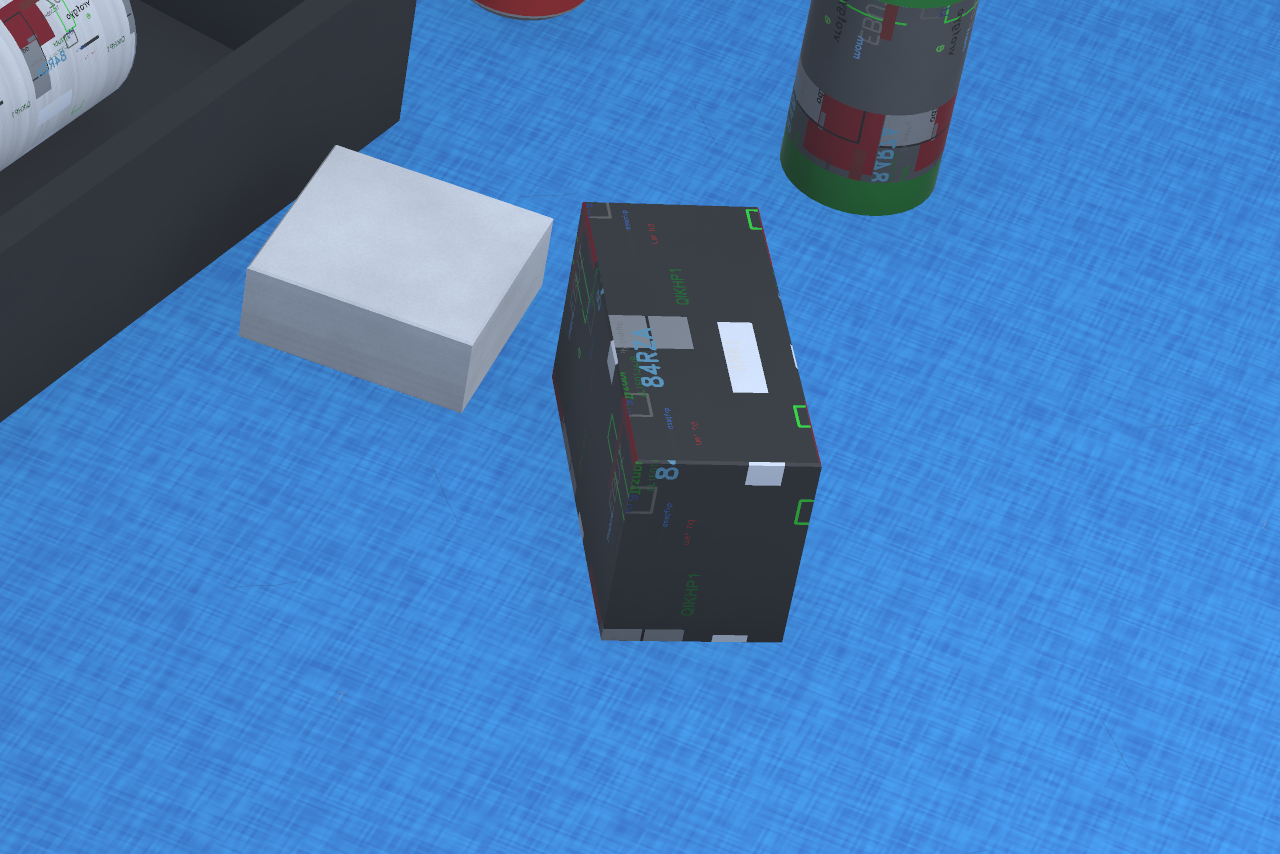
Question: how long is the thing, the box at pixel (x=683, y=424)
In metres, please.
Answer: It measures roughly 0.15m.

